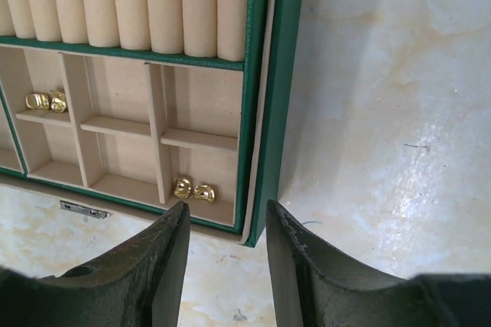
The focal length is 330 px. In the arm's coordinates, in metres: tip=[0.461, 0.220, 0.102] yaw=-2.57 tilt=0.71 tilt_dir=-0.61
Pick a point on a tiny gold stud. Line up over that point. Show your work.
Tiny gold stud: at (37, 100)
Spot straight below the gripper: (239, 195)
Offset right in the image: about -0.128 m
Offset up in the image: about 0.045 m
Image right, in the arm's axes = (cos(yaw), sin(yaw)) = (cos(-2.57), sin(-2.57)) = (-0.841, -0.541)
Image up, in the arm's axes = (-sin(yaw), cos(yaw)) = (0.541, -0.841)
Move = offset right * image right + offset up * image up = -0.128 * (-0.841, -0.541) + 0.045 * (0.541, -0.841) = (0.132, 0.031) m
New position = tip + move = (0.461, 0.220) + (0.132, 0.031) = (0.593, 0.251) m
Distance to move = sqrt(0.132^2 + 0.031^2) = 0.136 m
Lined up to begin with (within 0.02 m)? 0.136 >= 0.02, so no
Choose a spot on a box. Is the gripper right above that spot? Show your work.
Box: at (174, 115)
Spot straight below the gripper: (239, 195)
Offset right in the image: about -0.037 m
Offset up in the image: about 0.038 m
Image right, in the arm's axes = (cos(yaw), sin(yaw)) = (cos(-2.57), sin(-2.57)) = (-0.841, -0.541)
Image up, in the arm's axes = (-sin(yaw), cos(yaw)) = (0.541, -0.841)
Move = offset right * image right + offset up * image up = -0.037 * (-0.841, -0.541) + 0.038 * (0.541, -0.841) = (0.052, -0.012) m
New position = tip + move = (0.461, 0.220) + (0.052, -0.012) = (0.513, 0.208) m
Distance to move = sqrt(0.052^2 + (-0.012)^2) = 0.053 m
Lined up (within 0.02 m)? 0.053 >= 0.02, so no
